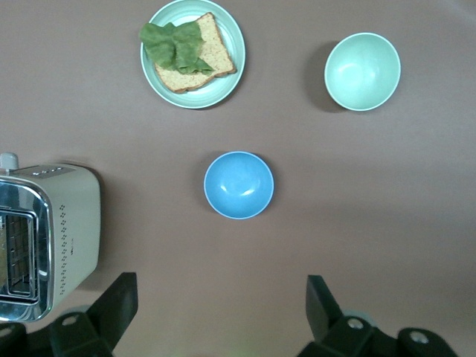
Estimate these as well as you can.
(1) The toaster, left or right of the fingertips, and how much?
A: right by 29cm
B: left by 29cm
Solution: B: left by 29cm
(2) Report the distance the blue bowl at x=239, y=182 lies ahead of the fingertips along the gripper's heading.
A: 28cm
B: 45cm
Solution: B: 45cm
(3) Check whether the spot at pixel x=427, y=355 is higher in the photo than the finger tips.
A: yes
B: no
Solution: B: no
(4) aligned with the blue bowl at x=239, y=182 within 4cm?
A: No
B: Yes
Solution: B: Yes
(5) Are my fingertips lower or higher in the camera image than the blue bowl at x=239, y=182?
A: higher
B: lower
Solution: B: lower
